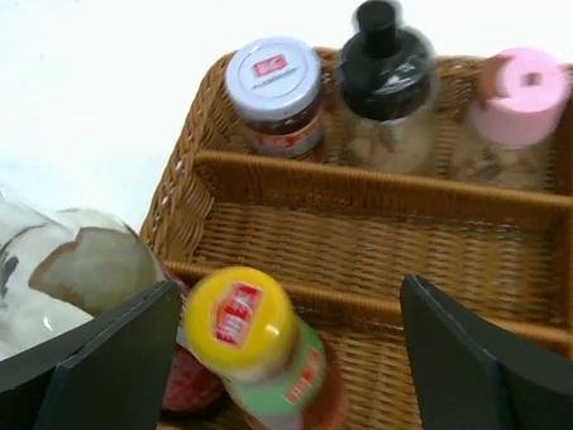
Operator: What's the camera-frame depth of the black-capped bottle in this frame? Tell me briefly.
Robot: Estimated at 28.5 centimeters.
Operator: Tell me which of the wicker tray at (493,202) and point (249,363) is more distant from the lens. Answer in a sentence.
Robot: That would be the wicker tray at (493,202).
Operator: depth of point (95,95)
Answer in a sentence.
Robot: The depth is 49.5 centimeters.
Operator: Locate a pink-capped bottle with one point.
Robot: (516,114)
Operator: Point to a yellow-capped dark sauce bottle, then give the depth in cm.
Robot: (268,363), 15.1 centimeters
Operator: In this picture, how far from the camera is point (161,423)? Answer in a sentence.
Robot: I'd estimate 28.2 centimeters.
